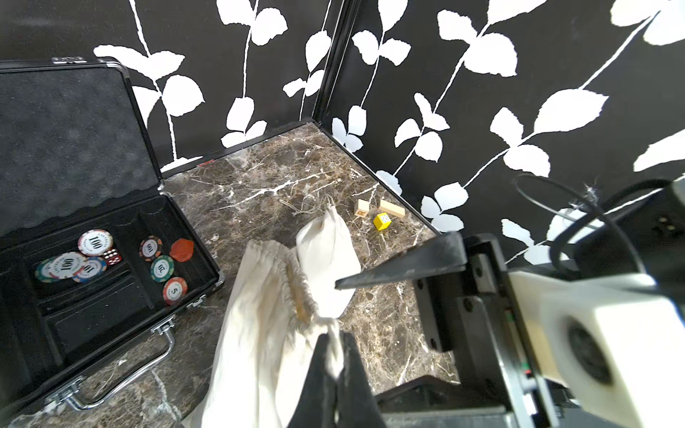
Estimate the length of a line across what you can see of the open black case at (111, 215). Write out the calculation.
Real size ≈ 36.0 cm
Opposite edges: (111, 62), (111, 359)
Apparent size = 359 − 62 = 297 px
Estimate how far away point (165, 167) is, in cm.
53.3
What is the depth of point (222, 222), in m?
0.493
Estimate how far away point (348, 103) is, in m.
0.777
